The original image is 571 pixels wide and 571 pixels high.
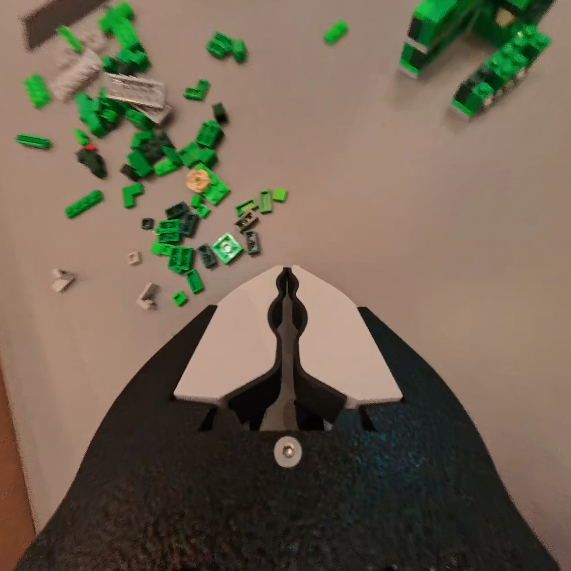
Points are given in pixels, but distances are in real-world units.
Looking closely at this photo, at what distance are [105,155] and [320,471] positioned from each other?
0.840ft

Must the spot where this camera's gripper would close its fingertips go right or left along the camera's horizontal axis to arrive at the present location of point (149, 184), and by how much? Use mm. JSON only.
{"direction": "left", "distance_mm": 105}

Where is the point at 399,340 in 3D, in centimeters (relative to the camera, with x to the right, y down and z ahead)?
(3.9, 1.9, 8.1)

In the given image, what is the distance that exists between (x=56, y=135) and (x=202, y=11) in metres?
0.16

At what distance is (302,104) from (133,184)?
0.14 m

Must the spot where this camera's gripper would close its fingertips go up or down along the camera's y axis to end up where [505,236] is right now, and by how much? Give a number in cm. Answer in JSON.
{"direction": "up", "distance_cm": 1.9}

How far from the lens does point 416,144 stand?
0.15 meters

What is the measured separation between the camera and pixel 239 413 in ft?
0.22

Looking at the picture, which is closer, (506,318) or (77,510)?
(77,510)

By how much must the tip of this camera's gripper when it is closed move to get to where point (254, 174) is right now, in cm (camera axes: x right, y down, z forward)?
(-2.2, -7.0, 2.7)

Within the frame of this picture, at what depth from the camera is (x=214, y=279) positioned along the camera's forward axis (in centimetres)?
16.5

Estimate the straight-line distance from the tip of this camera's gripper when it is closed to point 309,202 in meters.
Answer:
0.05

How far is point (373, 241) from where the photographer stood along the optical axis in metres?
0.15

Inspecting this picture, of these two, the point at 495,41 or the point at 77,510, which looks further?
the point at 495,41

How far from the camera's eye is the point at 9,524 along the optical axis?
15.0 cm

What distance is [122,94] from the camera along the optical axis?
18.4 cm

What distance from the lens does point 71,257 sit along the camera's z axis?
186 mm

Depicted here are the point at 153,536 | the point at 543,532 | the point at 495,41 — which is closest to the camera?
the point at 153,536

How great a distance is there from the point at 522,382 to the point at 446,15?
204 millimetres

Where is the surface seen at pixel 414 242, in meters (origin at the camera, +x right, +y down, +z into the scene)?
(0.079, -0.026, 0.147)

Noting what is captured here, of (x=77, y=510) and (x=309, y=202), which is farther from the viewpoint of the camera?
(x=309, y=202)

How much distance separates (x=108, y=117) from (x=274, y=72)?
5.28 inches

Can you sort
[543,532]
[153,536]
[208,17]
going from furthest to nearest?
[208,17]
[543,532]
[153,536]

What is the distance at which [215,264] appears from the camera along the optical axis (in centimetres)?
16.4

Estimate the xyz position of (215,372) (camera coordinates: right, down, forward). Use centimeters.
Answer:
(-2.1, 2.5, 7.0)

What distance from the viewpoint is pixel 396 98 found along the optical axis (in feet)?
0.53

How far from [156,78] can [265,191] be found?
0.15 m
